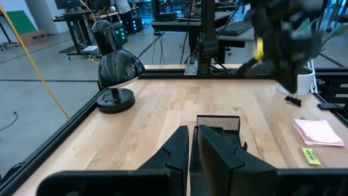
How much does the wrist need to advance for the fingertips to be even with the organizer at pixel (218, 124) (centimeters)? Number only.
29.9
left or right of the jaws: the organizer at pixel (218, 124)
right
